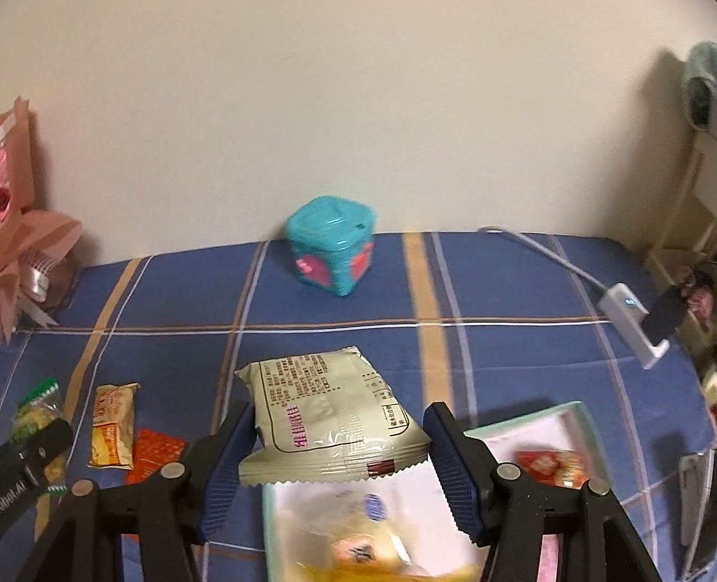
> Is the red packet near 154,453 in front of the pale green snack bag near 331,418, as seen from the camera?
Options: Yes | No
No
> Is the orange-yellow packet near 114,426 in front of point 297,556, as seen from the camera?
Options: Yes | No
No
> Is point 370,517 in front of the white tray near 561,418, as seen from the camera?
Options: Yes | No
Yes
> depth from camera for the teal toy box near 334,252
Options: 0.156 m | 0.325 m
0.325 m
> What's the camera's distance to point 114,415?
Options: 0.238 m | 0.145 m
0.238 m
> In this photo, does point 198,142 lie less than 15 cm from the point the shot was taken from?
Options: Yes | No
No
